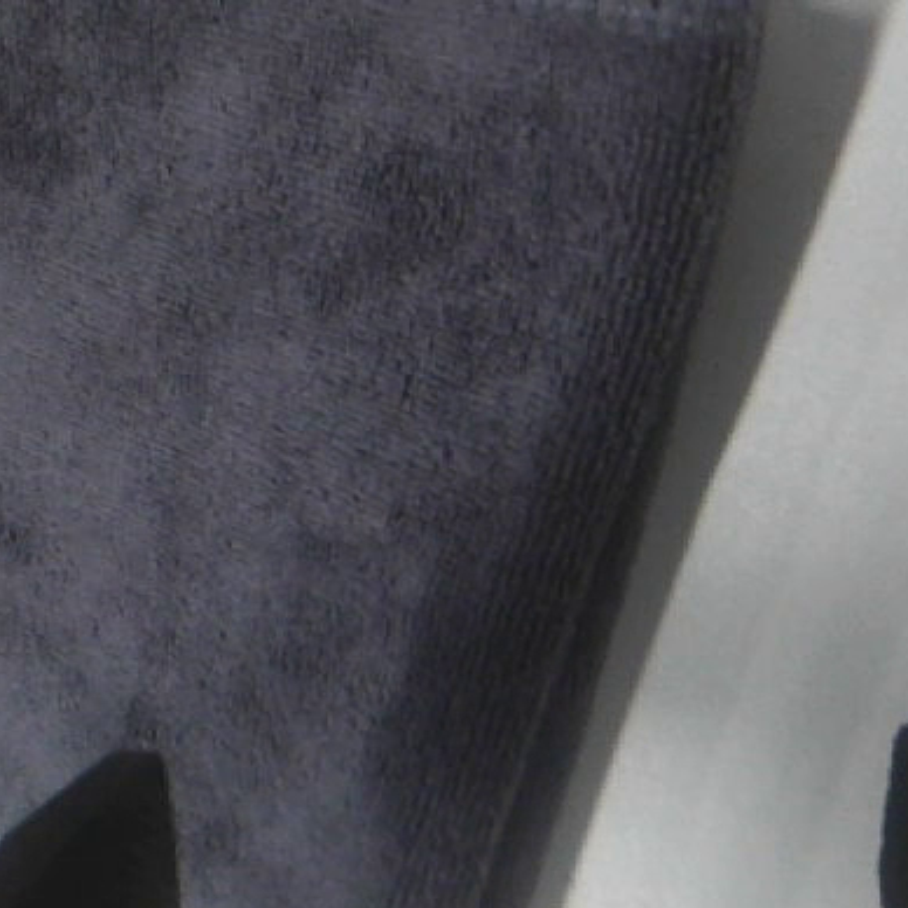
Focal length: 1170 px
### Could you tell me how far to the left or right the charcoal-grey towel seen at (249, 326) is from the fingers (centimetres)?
3.7 left

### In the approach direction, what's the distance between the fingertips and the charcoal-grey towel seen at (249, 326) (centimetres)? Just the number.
6.7

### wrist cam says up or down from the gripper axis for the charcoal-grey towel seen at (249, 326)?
up

